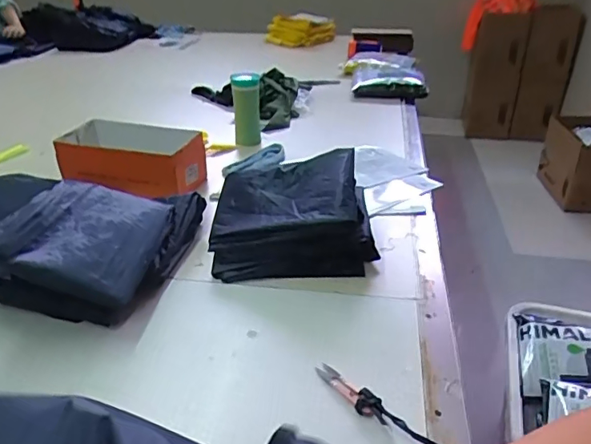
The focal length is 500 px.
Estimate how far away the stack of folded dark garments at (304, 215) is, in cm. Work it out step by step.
Edges: (208, 249), (377, 250)
True span: about 30.9 cm
Span in the image = sqrt((377 - 208)^2 + (250 - 249)^2) = 169 px
Distance from the camera = focal length * true span / span in the image = 500 * 30.9 / 169 = 91.4 cm
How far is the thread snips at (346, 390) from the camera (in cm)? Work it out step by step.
Edges: (317, 366), (387, 424)
True span: about 11.6 cm
Span in the image = sqrt((387 - 317)^2 + (424 - 366)^2) = 91 px
Distance from the camera = focal length * true span / span in the image = 500 * 11.6 / 91 = 63.7 cm
